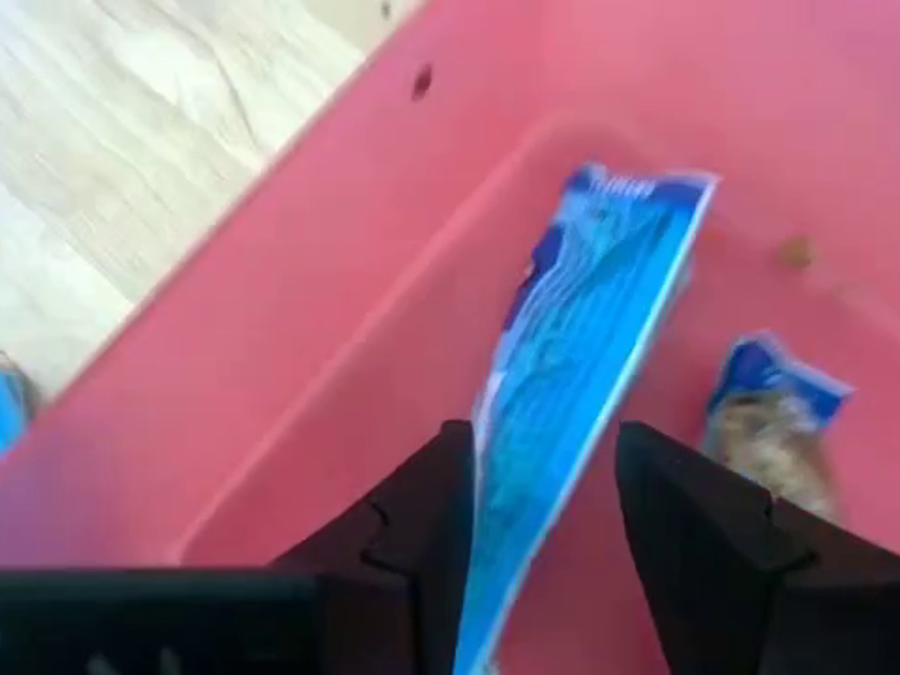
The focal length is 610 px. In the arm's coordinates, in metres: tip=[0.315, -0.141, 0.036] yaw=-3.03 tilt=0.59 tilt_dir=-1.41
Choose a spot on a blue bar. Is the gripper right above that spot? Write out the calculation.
Blue bar: pixel (570, 357)
Where the gripper would land: (546, 444)
Offset right in the image: about 0.005 m
Offset up in the image: about 0.018 m
Image right, in the arm's axes = (cos(yaw), sin(yaw)) = (cos(-3.03), sin(-3.03)) = (-0.994, -0.111)
Image up, in the arm's axes = (-sin(yaw), cos(yaw)) = (0.111, -0.994)
Move = offset right * image right + offset up * image up = 0.005 * (-0.994, -0.111) + 0.018 * (0.111, -0.994) = (-0.003, -0.018) m
Goal = tip + move = (0.315, -0.141) + (-0.003, -0.018) = (0.312, -0.159) m
Distance to move = sqrt((-0.003)^2 + (-0.018)^2) = 0.018 m
Lined up (within 0.02 m)? 0.018 < 0.02, so yes
